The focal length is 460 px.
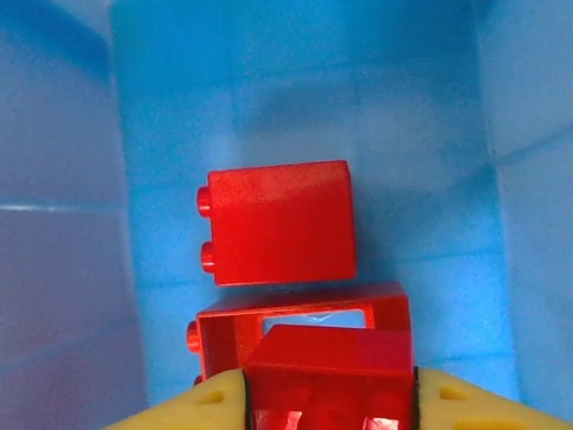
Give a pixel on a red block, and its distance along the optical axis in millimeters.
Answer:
[282, 222], 125 millimeters

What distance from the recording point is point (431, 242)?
0.149m

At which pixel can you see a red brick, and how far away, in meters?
(326, 370), 0.079 meters

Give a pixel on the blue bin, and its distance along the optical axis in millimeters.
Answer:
(296, 91), 158 millimeters

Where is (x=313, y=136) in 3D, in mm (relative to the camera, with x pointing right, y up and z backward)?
(9, 26, -156)

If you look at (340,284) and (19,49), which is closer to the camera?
(19,49)

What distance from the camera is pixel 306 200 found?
0.408 feet

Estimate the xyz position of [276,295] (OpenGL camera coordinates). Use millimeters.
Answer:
(-3, -25, -147)

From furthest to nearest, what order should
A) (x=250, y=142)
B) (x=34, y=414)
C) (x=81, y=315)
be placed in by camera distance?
(x=250, y=142) → (x=81, y=315) → (x=34, y=414)

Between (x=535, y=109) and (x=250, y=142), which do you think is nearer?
(x=535, y=109)

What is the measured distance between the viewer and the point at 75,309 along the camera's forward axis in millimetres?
133

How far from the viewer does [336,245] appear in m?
0.123

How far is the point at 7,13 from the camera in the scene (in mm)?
123

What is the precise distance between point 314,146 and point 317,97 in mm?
16

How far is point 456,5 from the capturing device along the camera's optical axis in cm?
14.9

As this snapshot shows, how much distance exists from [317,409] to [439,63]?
11.9 centimetres

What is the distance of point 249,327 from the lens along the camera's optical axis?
0.475 feet

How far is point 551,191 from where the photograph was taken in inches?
4.38

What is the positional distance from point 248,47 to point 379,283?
91mm
